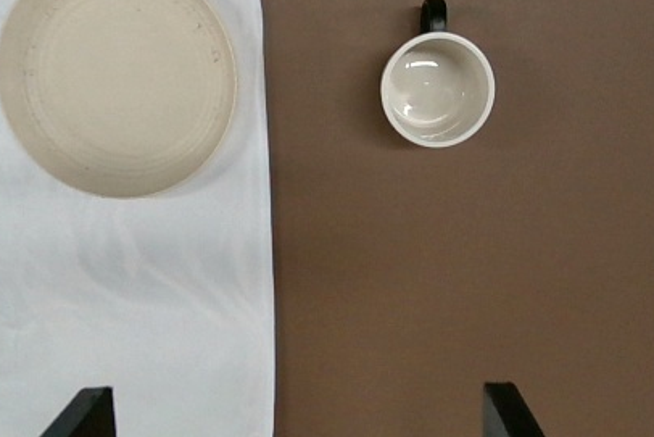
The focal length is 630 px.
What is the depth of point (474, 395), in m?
0.66
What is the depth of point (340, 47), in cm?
59.9
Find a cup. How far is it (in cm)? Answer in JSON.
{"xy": [438, 78], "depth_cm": 60.1}
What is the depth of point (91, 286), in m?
0.64
